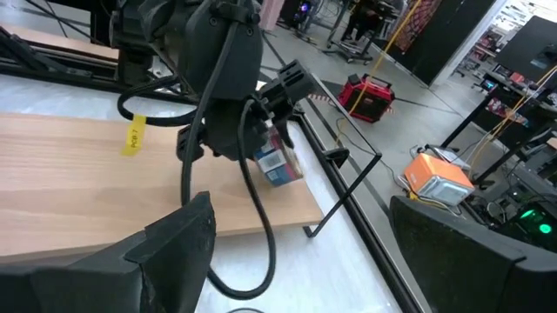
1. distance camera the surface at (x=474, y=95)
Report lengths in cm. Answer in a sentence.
The distance between the lens and the surface at (x=474, y=95) is 506.9 cm.
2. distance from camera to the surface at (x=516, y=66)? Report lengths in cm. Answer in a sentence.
In this image, the depth of the surface at (x=516, y=66) is roughly 236.9 cm.
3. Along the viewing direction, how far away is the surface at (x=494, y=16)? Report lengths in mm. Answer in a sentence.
Looking through the camera, the surface at (x=494, y=16) is about 4482 mm away.
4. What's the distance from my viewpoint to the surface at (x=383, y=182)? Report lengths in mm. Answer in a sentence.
The estimated depth of the surface at (x=383, y=182) from the camera is 2294 mm.
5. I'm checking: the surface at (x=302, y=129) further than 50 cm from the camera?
yep
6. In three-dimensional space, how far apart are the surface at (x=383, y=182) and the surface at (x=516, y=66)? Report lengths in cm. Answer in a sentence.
A straight line from the surface at (x=383, y=182) to the surface at (x=516, y=66) would be 153.3 cm long.
